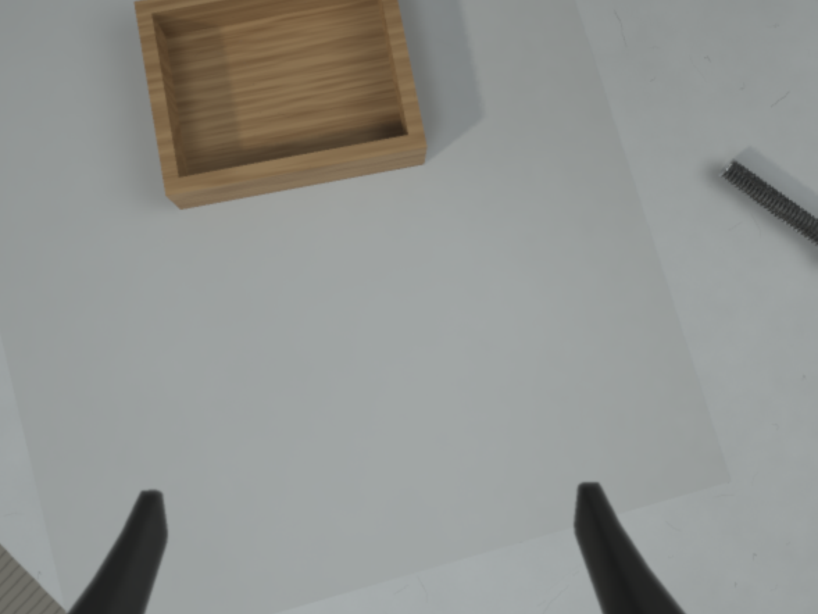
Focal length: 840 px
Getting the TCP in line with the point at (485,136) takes 2 inches to the right and 0 inches up.
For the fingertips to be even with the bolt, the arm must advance 9 inches.
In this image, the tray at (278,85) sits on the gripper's left.
